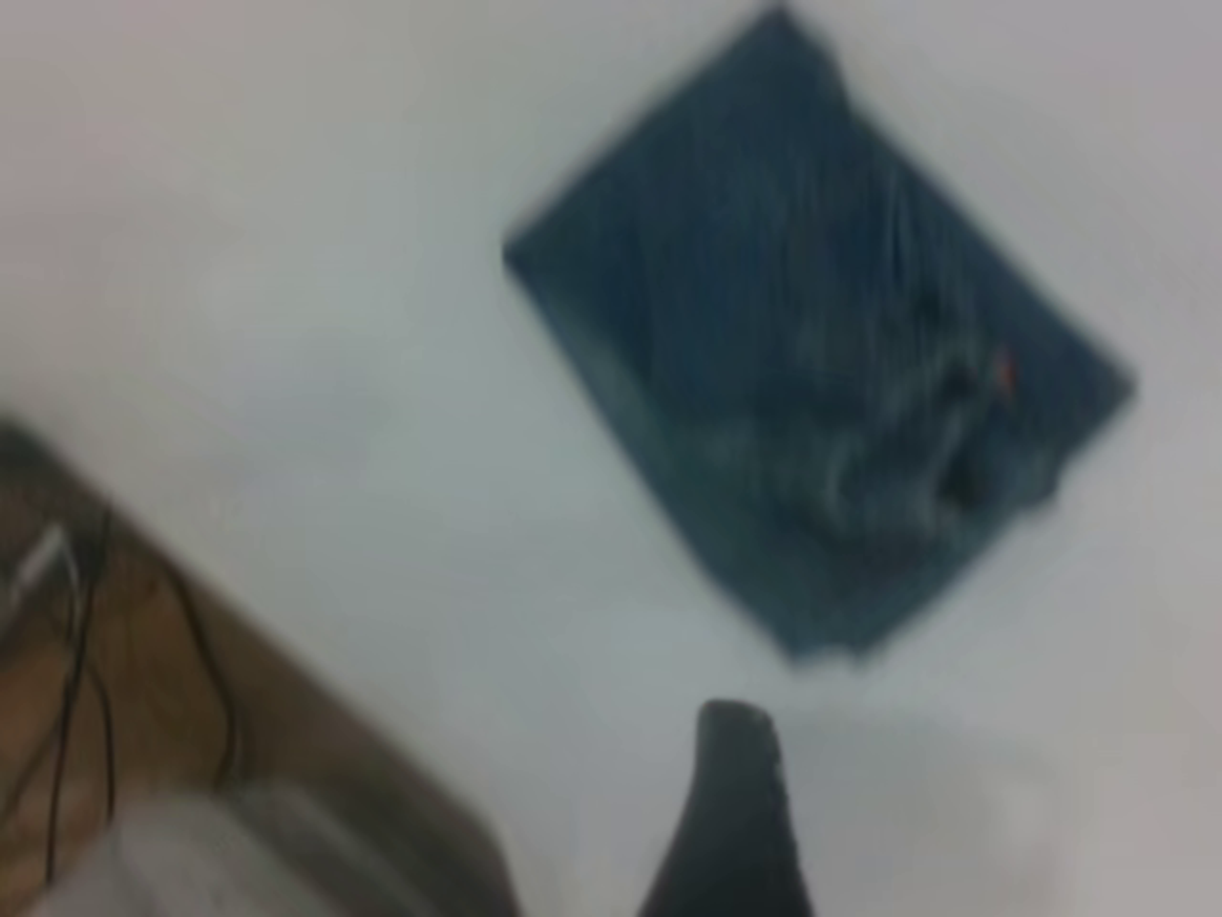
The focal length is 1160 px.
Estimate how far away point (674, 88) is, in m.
0.570
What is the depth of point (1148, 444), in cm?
51.8
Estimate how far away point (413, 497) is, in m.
0.550
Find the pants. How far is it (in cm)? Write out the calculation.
Pixel: (821, 365)
Edge pixels: (613, 145), (984, 543)
Size in the image = sqrt((984 - 613)**2 + (543 - 145)**2) = 544 px
Actual size ~ 25.6 cm
Depth = focal length * actual size / size in the image = 1160 * 25.6 / 544 = 54.6 cm
